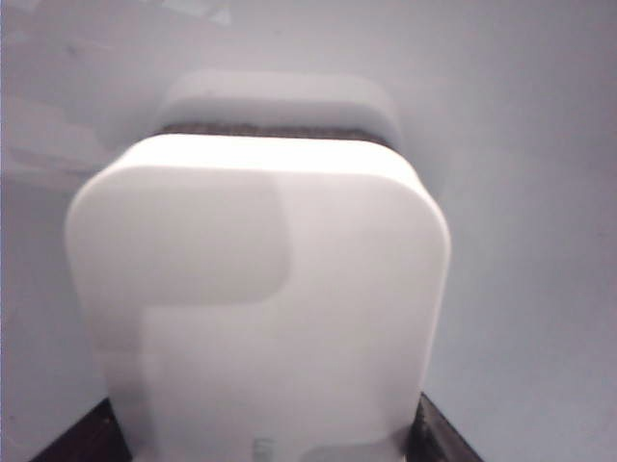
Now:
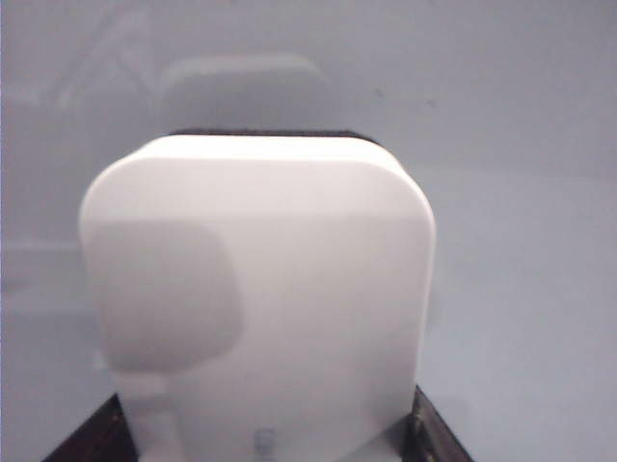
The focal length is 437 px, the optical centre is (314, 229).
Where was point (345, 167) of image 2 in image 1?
moved
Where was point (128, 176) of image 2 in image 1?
moved
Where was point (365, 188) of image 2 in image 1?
moved
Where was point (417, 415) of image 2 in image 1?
on the gripper
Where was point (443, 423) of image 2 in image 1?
on the gripper
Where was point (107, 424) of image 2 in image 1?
on the gripper
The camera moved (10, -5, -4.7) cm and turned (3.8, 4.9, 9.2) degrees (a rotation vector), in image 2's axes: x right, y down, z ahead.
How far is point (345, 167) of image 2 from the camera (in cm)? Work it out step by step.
Same point in image 1: it moved, so can't triangulate
Depth: about 7.2 cm
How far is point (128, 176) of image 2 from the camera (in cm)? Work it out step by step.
Same point in image 1: it moved, so can't triangulate
Depth: about 7.0 cm
